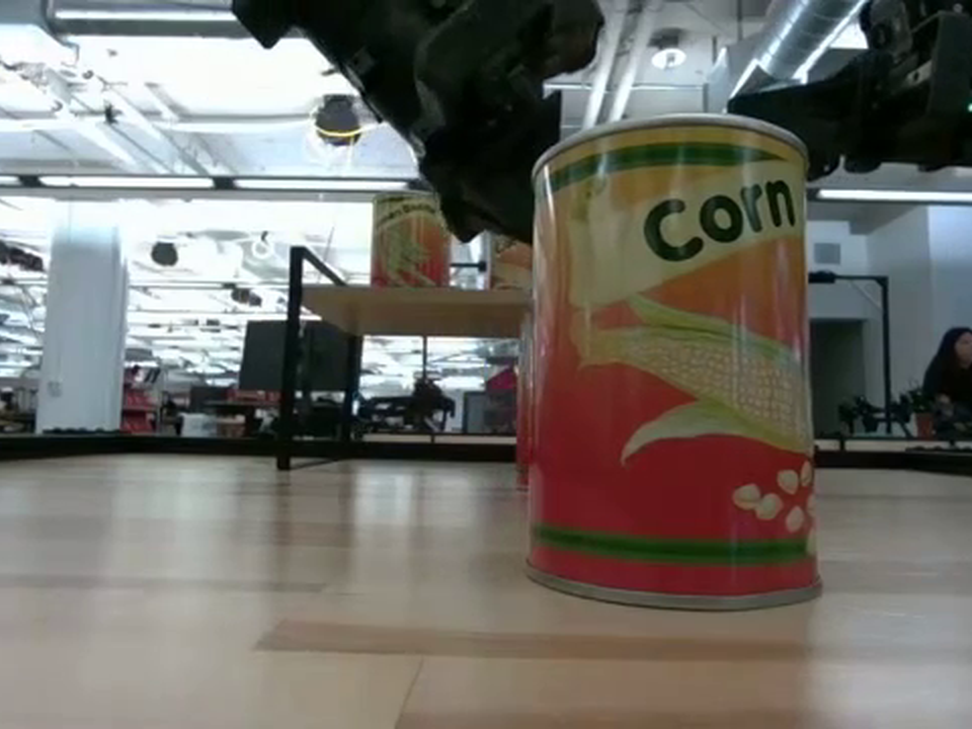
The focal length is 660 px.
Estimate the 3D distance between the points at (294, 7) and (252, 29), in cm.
2.8
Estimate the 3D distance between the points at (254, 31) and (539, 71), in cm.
14.2
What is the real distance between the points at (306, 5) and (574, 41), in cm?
12.6
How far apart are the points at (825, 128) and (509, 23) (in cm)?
27.5
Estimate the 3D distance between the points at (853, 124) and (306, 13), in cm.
31.6
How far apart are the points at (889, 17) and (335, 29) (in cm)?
34.9
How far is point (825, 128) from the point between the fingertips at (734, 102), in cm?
5.9
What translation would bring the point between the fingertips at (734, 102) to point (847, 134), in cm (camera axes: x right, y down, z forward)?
5.9, 3.1, -2.8
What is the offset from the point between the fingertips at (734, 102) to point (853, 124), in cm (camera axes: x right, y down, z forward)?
6.0, 2.7, -3.4
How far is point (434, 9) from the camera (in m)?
0.296
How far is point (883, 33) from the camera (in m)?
0.429
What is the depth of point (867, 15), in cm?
44.0
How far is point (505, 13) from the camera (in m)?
0.224
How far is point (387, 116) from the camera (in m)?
0.313
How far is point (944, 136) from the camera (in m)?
0.407
